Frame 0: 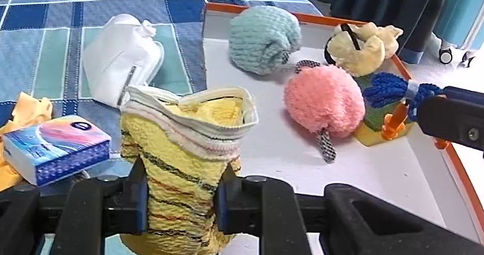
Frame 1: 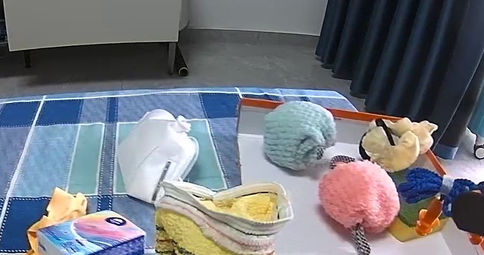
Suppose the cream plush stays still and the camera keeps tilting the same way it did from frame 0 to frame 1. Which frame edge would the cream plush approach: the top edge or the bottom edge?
The bottom edge.
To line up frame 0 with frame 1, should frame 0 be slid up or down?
Down.
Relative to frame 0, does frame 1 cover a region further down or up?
Up.
